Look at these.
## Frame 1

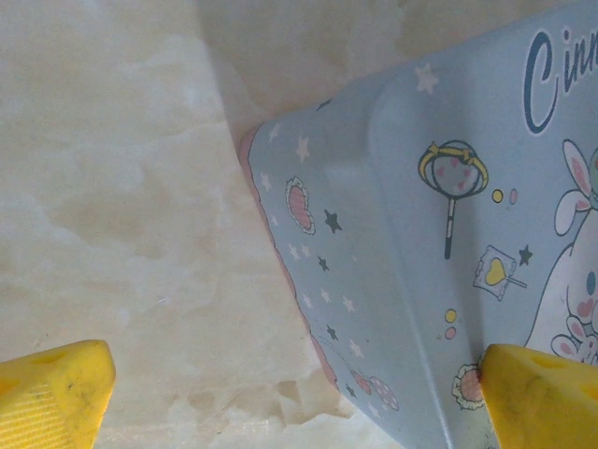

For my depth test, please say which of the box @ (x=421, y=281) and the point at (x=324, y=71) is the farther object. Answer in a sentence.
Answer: Checking the box @ (x=421, y=281) against the point at (x=324, y=71), the farther from the camera turns out to be the point at (x=324, y=71).
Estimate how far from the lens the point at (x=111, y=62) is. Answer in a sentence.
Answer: The estimated depth of the point at (x=111, y=62) from the camera is 112 mm.
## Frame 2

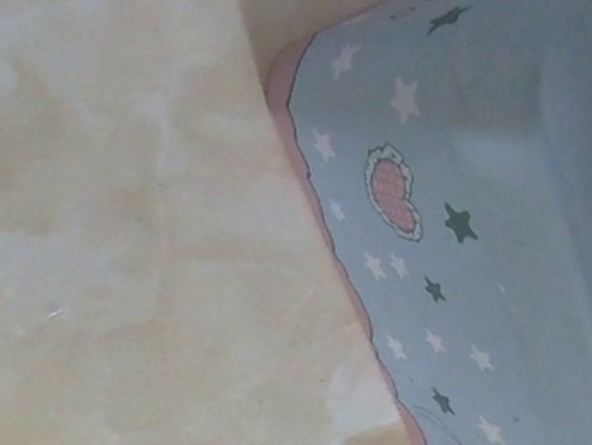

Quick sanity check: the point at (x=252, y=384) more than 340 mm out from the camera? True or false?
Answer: false
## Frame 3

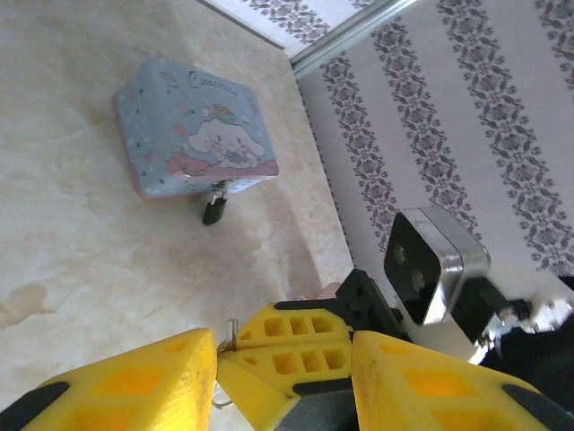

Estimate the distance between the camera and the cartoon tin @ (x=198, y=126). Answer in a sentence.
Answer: The cartoon tin @ (x=198, y=126) lies at roughly 372 mm from the camera.
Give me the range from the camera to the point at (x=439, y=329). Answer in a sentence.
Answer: The distance between the lens and the point at (x=439, y=329) is 170 mm.
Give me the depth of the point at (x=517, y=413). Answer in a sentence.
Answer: The point at (x=517, y=413) appears at a camera distance of 55 mm.
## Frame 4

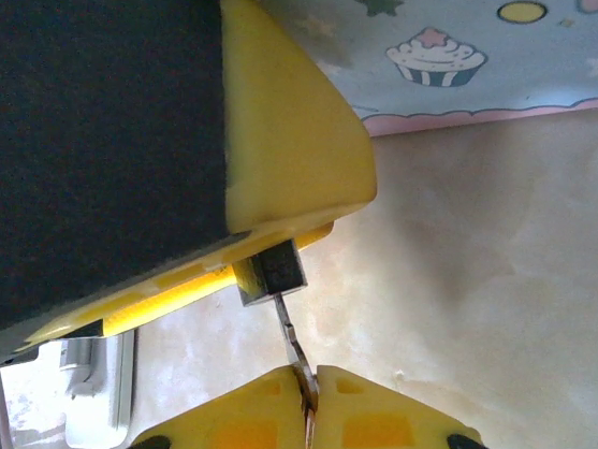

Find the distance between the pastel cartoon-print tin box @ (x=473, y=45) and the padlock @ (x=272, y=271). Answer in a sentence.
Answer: The padlock @ (x=272, y=271) lies at a distance from the pastel cartoon-print tin box @ (x=473, y=45) of about 51 mm.
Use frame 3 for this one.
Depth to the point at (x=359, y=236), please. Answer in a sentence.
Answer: The image puts the point at (x=359, y=236) at a depth of 807 mm.
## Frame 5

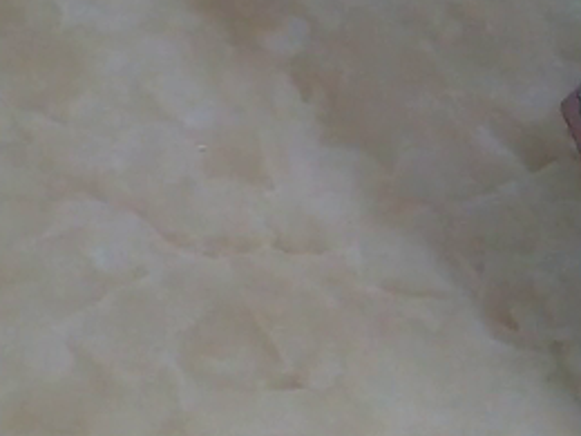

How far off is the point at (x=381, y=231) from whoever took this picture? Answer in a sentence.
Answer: Seen from the camera, the point at (x=381, y=231) lies at a depth of 288 mm.
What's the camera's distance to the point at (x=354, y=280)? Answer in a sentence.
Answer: The point at (x=354, y=280) has a depth from the camera of 271 mm.
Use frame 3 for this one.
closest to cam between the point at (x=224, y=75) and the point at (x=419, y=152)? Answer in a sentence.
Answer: Of the point at (x=224, y=75) and the point at (x=419, y=152), nearest the camera position is the point at (x=224, y=75).
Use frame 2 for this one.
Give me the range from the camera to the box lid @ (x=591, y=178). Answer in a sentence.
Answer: From where the picture was taken, the box lid @ (x=591, y=178) is about 75 mm away.
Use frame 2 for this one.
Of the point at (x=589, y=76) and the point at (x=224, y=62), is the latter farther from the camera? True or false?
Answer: true
